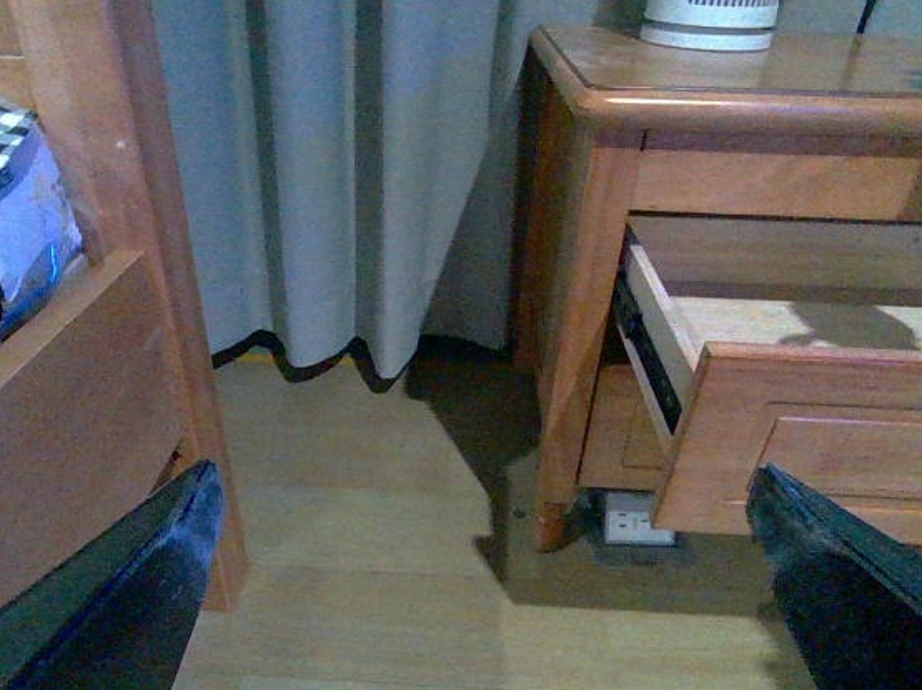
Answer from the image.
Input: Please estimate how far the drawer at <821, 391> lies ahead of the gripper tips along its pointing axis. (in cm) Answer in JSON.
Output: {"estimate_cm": 21.5}
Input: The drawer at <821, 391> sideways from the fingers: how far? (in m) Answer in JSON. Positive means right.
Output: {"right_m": 0.203}
